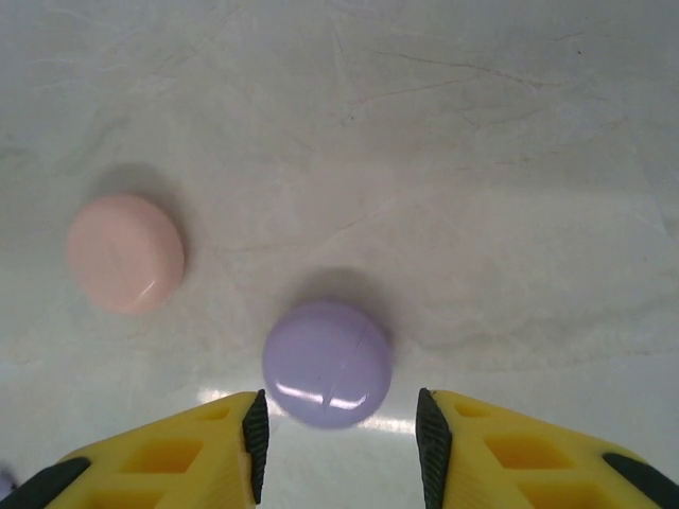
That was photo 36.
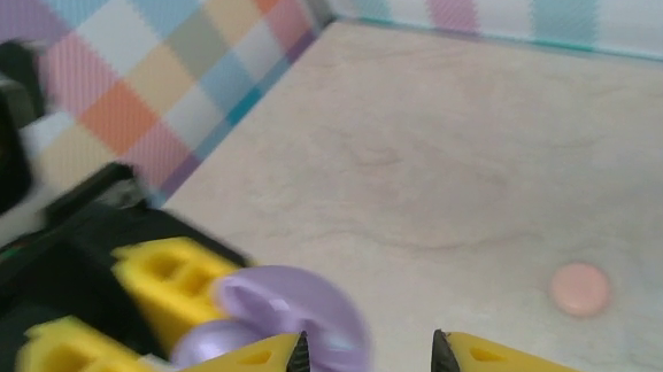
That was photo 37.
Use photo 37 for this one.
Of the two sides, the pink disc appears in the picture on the right.
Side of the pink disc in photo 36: left.
